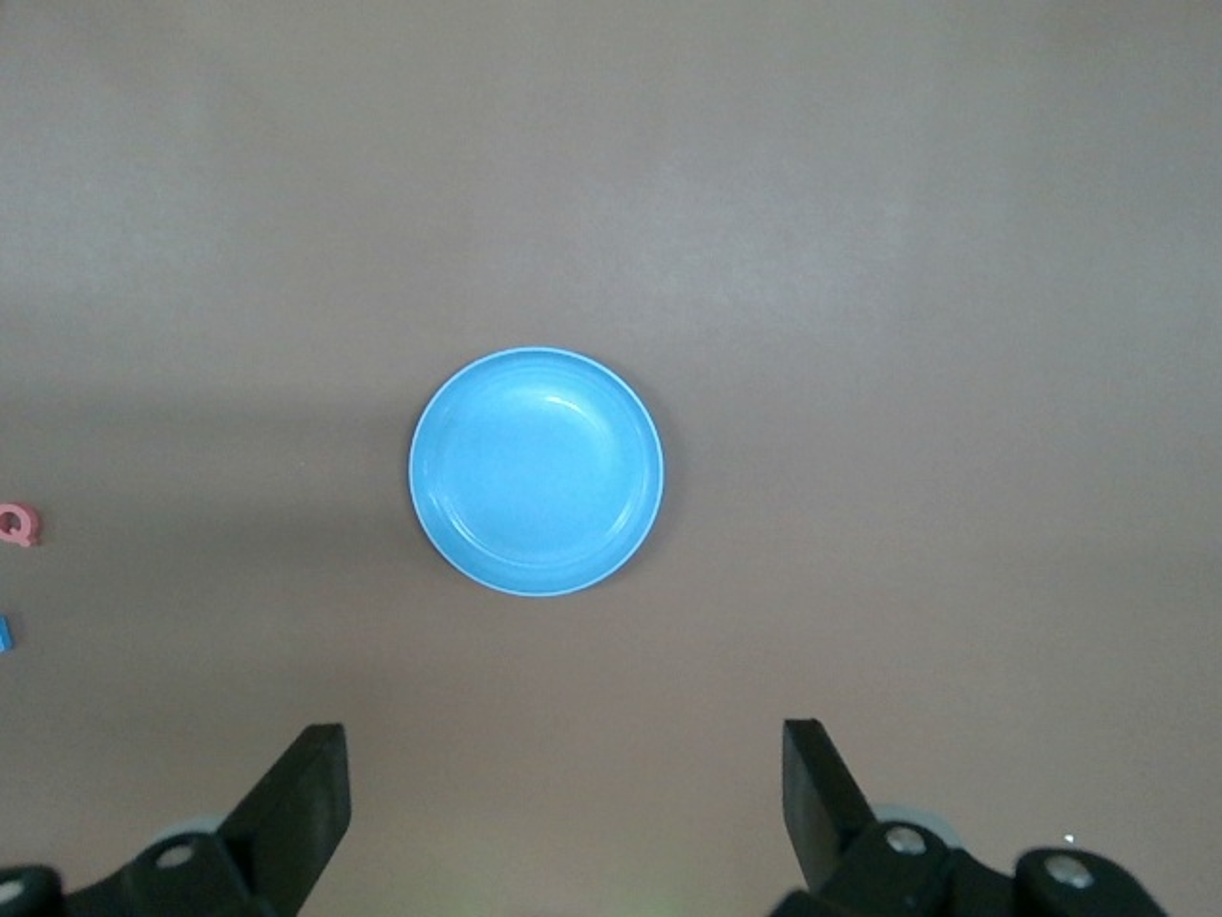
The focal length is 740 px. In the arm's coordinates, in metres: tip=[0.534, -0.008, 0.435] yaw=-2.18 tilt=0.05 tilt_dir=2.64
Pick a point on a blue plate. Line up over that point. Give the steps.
Blue plate: at (537, 447)
Where the gripper would land: (593, 445)
Error right in the picture ~ -0.044 m
Error up in the picture ~ -0.001 m
Picture right, in the arm's axes = (cos(yaw), sin(yaw)) = (cos(-2.18), sin(-2.18)) = (-0.572, -0.820)
Picture up, in the arm's axes = (-sin(yaw), cos(yaw)) = (0.820, -0.572)
Move = error right * picture right + error up * picture up = -0.044 * (-0.572, -0.820) + (-0.001) * (0.820, -0.572) = (0.024, 0.037) m
New position = tip + move = (0.534, -0.008) + (0.024, 0.037) = (0.558, 0.029) m
Distance to move = sqrt(0.024**2 + 0.037**2) = 0.044 m
Lined up already (within 0.02 m)? 0.044 >= 0.02, so no
